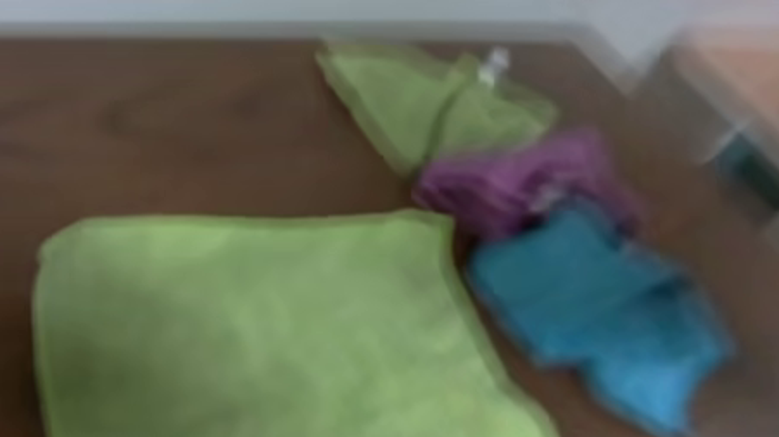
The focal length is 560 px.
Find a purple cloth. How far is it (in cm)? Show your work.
Pixel: (494, 189)
Opposite edges: (415, 188), (616, 180)
Size in pixels = √((616 − 415)² + (188 − 180)²) = 201 px
Real size ≈ 15.9 cm
Depth = focal length × real size ÷ size in pixels = 560 × 15.9 ÷ 201 = 44.3 cm
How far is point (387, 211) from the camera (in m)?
0.47
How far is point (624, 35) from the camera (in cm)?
98.6
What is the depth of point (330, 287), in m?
0.40
